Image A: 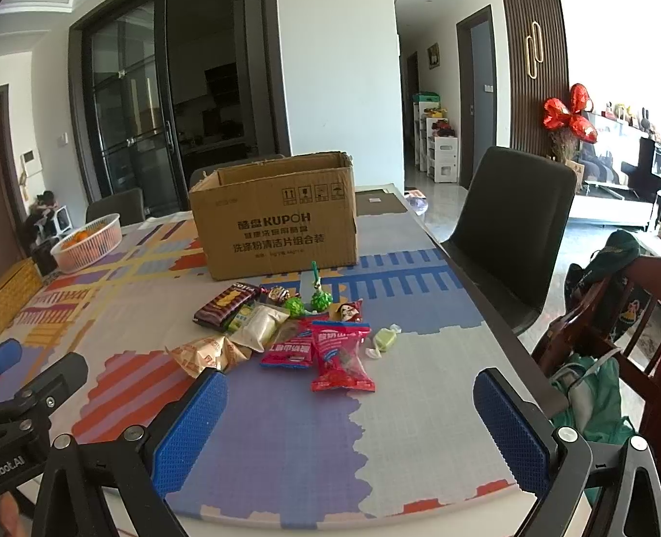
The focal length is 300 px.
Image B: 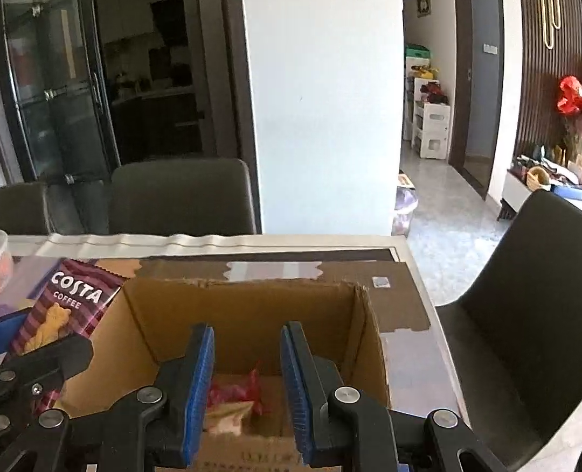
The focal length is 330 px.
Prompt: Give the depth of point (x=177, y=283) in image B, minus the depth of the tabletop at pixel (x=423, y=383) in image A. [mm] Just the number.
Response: 38

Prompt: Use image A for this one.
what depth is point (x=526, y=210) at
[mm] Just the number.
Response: 628

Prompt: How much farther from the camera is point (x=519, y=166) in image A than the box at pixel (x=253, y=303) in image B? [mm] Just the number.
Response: 359

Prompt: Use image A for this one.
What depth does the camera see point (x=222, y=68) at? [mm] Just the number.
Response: 2893

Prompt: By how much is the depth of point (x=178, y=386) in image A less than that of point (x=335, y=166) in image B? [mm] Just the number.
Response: 1076

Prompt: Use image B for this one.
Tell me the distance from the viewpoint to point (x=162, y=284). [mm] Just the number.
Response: 290

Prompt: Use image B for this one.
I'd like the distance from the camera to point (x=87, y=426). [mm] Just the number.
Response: 59

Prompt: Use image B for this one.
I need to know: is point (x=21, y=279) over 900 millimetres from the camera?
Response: No

